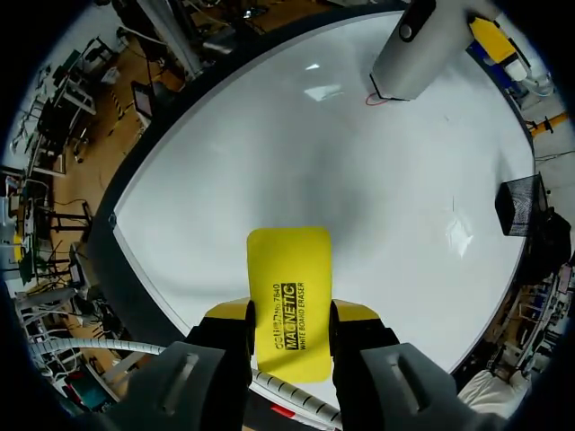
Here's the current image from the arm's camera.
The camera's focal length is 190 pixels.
[request] What depth would a depth sensor at the camera report for the surface at 200,93 in mm?
[reply] 186 millimeters
[request] So how far away from us is the surface at 362,285 in this picture in mm?
[reply] 171 millimeters
[request] Check which of the surface at 265,159 and the surface at 326,332 is farther from the camera.
[reply] the surface at 265,159
